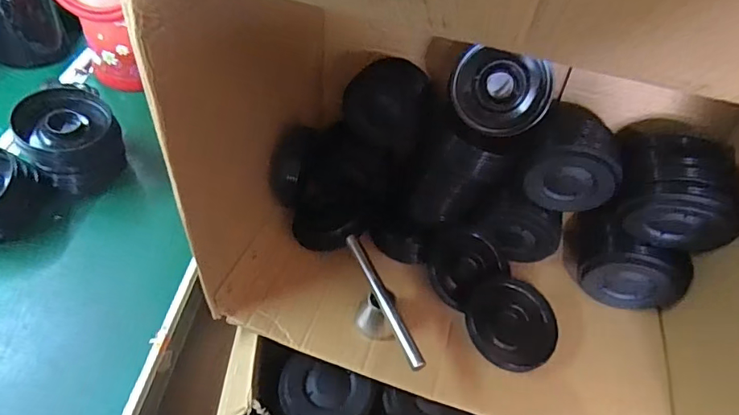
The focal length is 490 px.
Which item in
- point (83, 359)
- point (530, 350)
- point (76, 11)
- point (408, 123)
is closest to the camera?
point (83, 359)

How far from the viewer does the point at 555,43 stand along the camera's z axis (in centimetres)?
64.4

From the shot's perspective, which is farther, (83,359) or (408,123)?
(408,123)

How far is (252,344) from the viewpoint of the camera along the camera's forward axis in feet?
2.101

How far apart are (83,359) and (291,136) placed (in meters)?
0.392

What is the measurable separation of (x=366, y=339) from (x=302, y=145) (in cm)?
29.8

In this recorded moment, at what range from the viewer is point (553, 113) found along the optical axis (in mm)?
660

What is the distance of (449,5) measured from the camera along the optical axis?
2.216 ft

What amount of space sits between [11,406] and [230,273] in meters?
0.272

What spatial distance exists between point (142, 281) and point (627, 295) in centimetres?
66.7

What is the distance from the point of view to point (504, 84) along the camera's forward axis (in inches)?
24.16

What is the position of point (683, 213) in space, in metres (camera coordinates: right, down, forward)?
(0.359, 0.007, 0.563)

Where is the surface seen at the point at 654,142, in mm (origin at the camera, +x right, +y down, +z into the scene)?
(365, -83, 633)

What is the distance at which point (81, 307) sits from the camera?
0.627 metres

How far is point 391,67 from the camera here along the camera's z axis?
2.338 ft

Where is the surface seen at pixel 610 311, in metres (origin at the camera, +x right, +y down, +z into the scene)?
(0.331, 0.143, 0.677)

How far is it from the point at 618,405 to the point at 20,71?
114.9 cm

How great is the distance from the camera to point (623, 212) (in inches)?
23.79

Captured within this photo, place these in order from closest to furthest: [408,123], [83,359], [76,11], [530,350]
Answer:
[83,359] → [530,350] → [408,123] → [76,11]

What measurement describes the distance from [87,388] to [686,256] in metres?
0.767

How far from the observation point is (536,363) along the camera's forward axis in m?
0.641

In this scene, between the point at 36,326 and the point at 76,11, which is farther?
the point at 76,11

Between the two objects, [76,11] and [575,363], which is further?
[76,11]
